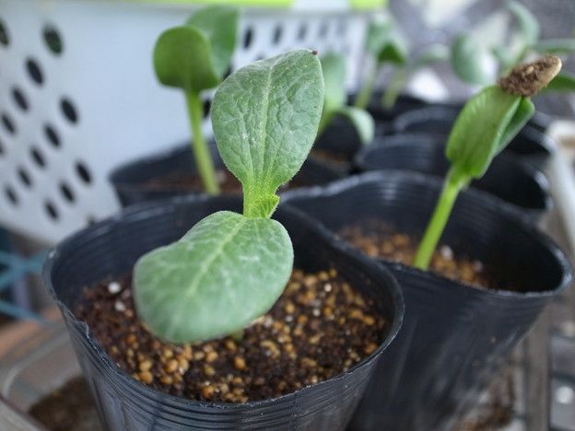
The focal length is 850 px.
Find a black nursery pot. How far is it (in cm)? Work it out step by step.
Position in the image: (185, 164)
Endpoints: (110, 179), (340, 171)
Size in the image = √((340 − 110)² + (179 − 171)²) = 230 px
Actual size ≈ 9.1 cm
Distance = focal length × actual size / size in the image = 850 × 9.1 / 230 = 33.6 cm
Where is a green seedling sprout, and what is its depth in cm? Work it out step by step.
Position in the image: (230, 240)
Endpoints: (186, 340), (302, 50)
Size in the image = √((302 − 186)² + (340 − 50)²) = 312 px
Actual size ≈ 6.7 cm
Distance = focal length × actual size / size in the image = 850 × 6.7 / 312 = 18.3 cm
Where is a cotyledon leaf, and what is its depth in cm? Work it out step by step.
Position in the image: (268, 123)
Endpoints: (244, 214), (290, 52)
Size in the image = √((290 − 244)² + (214 − 52)²) = 168 px
Actual size ≈ 3.9 cm
Distance = focal length × actual size / size in the image = 850 × 3.9 / 168 = 19.7 cm
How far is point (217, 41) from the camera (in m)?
0.273
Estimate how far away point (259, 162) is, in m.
0.199
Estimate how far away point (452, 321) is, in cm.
24.1
